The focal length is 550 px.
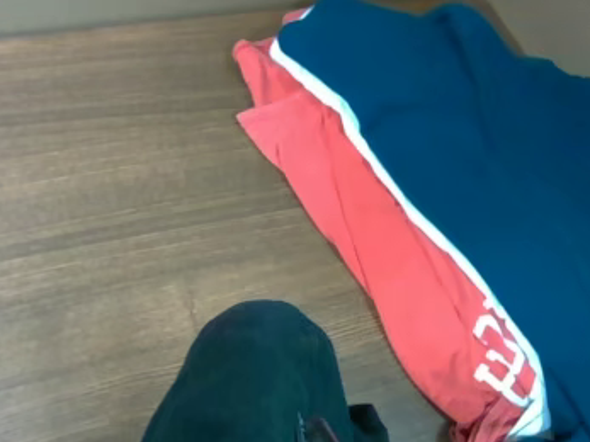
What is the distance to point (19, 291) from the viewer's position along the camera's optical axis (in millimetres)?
417

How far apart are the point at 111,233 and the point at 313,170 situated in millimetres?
189

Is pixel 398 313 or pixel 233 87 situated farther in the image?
pixel 233 87

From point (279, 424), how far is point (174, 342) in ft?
1.161

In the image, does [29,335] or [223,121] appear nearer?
[29,335]

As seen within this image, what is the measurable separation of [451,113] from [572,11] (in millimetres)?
213

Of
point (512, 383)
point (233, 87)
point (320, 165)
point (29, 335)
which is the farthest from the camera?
point (233, 87)

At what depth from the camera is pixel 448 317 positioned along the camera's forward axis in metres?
0.467

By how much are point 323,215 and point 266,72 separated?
0.166 meters

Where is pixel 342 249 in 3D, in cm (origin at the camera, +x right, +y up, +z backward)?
(4.2, -2.5, -48.8)

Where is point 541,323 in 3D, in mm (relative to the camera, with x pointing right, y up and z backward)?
(209, -87, -465)

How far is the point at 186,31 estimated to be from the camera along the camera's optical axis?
0.582 meters

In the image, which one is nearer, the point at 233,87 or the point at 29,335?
the point at 29,335

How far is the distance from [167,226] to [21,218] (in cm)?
11.6

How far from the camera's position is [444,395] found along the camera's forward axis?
44.0cm

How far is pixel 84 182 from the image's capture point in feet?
1.550

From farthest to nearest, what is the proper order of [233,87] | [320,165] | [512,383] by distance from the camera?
[233,87] > [320,165] > [512,383]

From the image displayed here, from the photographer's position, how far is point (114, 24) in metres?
0.565

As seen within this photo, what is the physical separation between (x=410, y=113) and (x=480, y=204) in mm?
109

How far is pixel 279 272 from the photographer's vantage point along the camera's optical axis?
0.470 m

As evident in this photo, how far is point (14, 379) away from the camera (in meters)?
0.386

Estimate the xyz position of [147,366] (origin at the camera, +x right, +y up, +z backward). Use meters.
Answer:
(-0.111, -0.109, -0.410)

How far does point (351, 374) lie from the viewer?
439 millimetres
